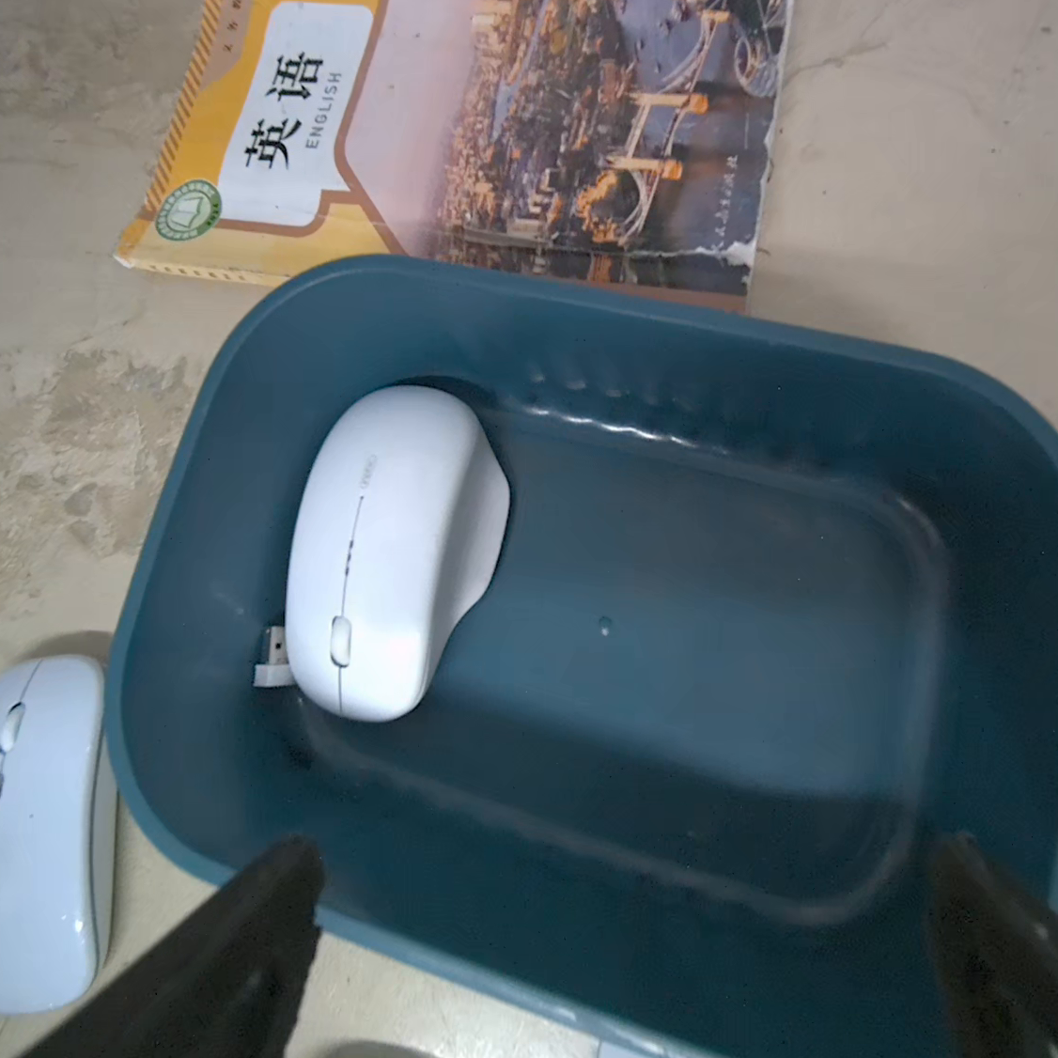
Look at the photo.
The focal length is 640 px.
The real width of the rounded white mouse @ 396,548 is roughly 7cm.
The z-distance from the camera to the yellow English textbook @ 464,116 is 26cm.
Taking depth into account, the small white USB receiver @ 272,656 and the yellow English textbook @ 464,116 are 21cm apart.
